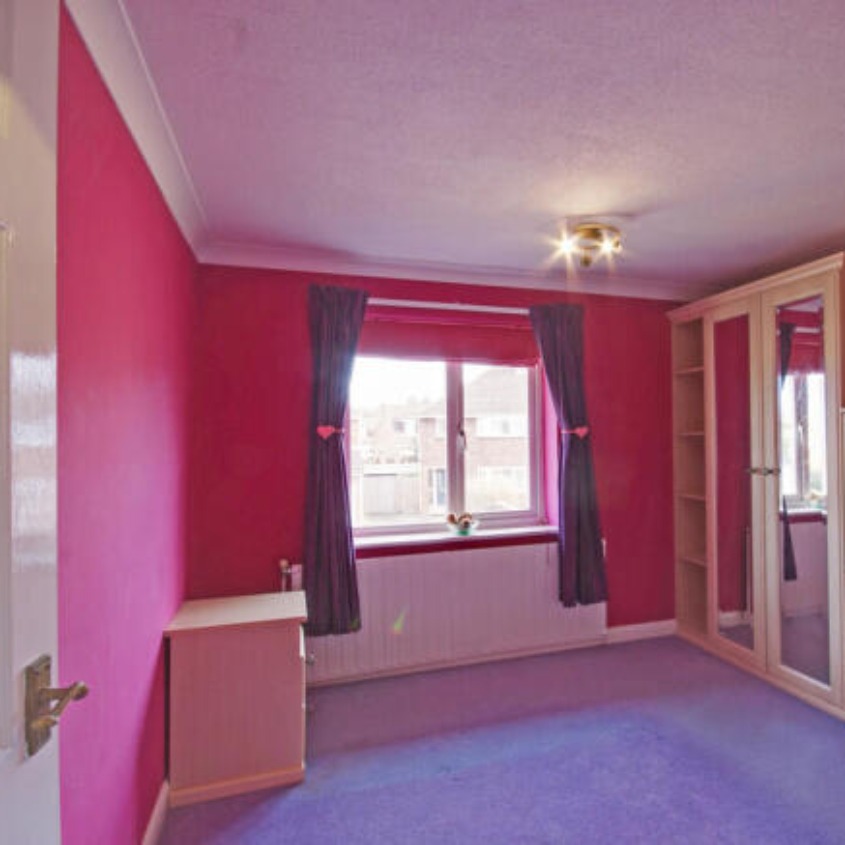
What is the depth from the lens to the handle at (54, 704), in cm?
71.0
